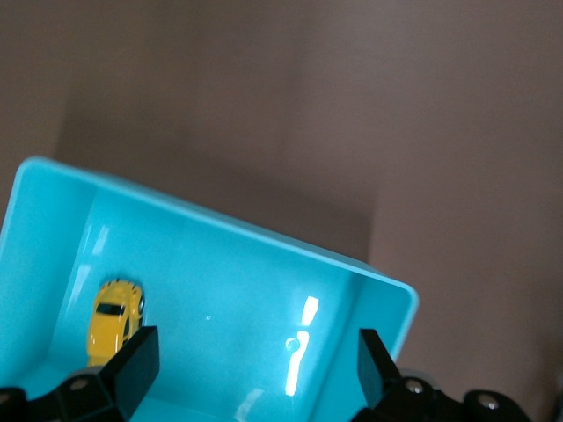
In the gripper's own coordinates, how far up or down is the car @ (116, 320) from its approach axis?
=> 6.0 centimeters down
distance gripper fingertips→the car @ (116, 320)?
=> 21.9 centimeters
